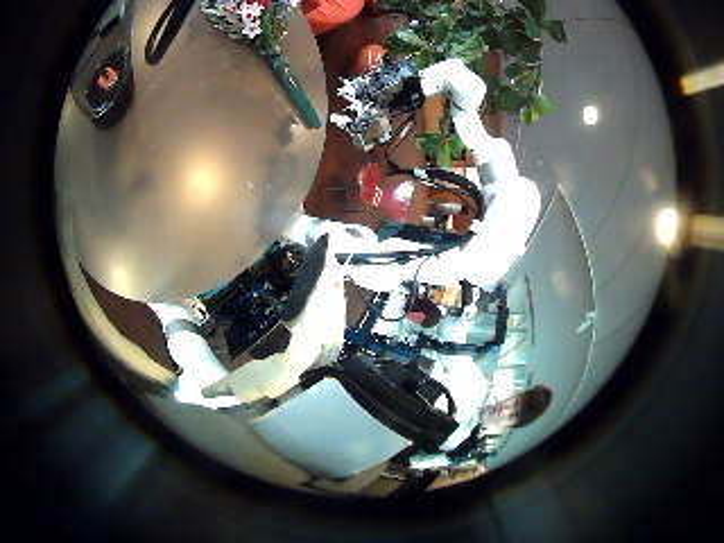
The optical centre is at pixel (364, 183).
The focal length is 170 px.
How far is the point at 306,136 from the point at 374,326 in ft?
11.667

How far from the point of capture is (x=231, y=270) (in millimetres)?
315

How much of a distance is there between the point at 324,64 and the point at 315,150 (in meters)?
1.541

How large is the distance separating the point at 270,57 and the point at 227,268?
0.531 metres

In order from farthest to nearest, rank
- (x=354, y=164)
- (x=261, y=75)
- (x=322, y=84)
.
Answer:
(x=354, y=164)
(x=322, y=84)
(x=261, y=75)

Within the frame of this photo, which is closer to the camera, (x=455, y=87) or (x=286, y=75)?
(x=455, y=87)

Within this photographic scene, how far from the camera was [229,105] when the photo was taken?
297mm

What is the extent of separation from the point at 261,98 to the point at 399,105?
1.201 feet

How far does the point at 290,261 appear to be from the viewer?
549mm

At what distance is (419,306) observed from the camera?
2.267m

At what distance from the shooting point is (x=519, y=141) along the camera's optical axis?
325.8 centimetres

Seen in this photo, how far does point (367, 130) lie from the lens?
0.361 m

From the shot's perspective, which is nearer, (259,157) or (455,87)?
(455,87)

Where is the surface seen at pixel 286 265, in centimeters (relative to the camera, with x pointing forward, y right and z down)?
(53.0, -27.5, 28.7)

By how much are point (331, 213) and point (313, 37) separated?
64.80 inches

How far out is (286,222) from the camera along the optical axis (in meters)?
0.468

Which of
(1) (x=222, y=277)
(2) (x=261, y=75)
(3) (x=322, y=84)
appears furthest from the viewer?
(3) (x=322, y=84)

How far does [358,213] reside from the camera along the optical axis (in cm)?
238.6

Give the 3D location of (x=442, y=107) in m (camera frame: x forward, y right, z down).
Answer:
(5.417, 2.734, -2.696)

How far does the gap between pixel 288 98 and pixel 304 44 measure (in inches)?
8.56

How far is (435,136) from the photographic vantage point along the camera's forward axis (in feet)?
6.439

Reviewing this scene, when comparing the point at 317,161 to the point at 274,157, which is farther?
the point at 317,161

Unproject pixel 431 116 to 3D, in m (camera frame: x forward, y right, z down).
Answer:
(5.823, 2.437, -2.480)
